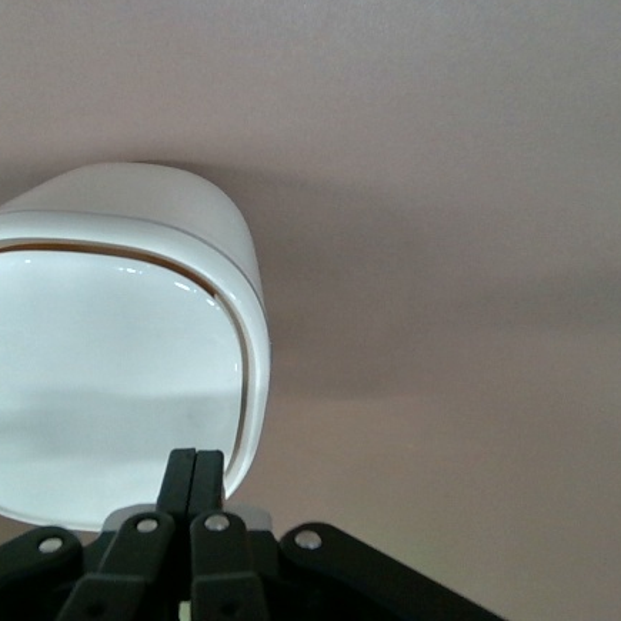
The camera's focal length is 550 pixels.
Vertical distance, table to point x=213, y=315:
13.5 cm.
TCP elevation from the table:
17.7 cm.
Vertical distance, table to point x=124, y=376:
13.6 cm.
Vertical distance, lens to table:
30.1 cm.
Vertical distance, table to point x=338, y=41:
0.0 cm.
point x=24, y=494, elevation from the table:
13.6 cm.
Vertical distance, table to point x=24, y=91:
0.0 cm.
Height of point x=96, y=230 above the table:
13.1 cm.
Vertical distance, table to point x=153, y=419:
13.6 cm.
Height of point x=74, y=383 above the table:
13.6 cm.
